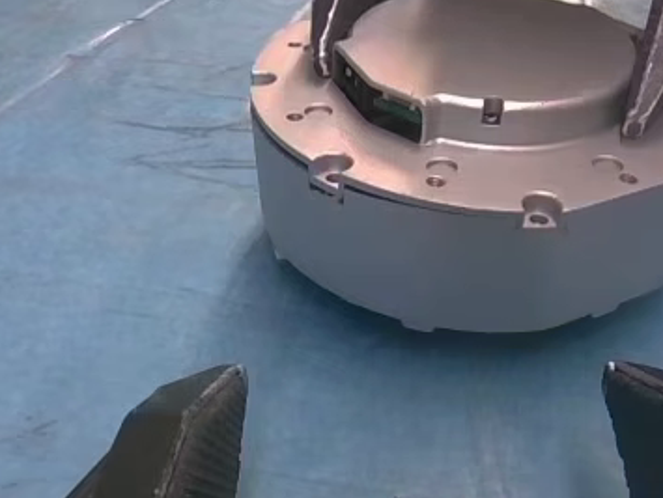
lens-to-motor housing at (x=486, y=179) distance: 12 cm
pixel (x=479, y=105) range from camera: 13 cm
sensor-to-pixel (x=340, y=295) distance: 14 cm
